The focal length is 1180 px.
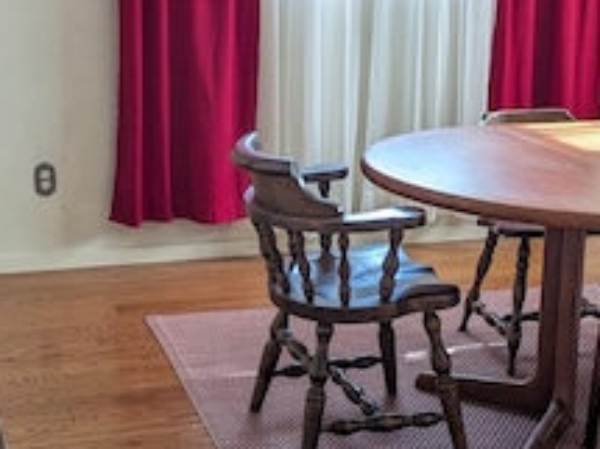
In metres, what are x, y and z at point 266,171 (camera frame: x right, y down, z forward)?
(-0.07, -0.12, 2.61)

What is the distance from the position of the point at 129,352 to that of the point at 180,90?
120 centimetres

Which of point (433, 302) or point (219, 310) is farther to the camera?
point (219, 310)

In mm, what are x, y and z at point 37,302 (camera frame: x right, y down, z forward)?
(-921, 273, 4154)

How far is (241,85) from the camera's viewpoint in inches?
179

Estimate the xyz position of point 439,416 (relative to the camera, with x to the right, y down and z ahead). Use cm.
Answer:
(36, 49, 302)

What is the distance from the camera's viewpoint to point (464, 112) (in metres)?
4.88

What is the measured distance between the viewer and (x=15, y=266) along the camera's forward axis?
4.50 metres

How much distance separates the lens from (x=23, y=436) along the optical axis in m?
3.04

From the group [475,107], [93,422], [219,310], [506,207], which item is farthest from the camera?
[475,107]

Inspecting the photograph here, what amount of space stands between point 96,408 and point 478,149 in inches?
49.7

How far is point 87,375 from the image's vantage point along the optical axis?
3.49 m

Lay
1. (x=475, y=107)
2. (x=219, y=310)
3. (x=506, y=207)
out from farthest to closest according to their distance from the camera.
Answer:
(x=475, y=107) → (x=219, y=310) → (x=506, y=207)

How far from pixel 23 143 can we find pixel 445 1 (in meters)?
1.75

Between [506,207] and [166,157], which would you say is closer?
[506,207]

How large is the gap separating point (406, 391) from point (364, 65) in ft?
5.74

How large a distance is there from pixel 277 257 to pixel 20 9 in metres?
1.96

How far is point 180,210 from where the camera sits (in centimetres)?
460

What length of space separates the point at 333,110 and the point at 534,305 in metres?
1.16

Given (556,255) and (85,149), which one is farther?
(85,149)

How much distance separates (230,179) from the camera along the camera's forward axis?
4.60 meters

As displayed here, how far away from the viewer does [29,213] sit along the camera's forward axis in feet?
14.7

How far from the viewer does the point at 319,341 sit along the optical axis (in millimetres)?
2813
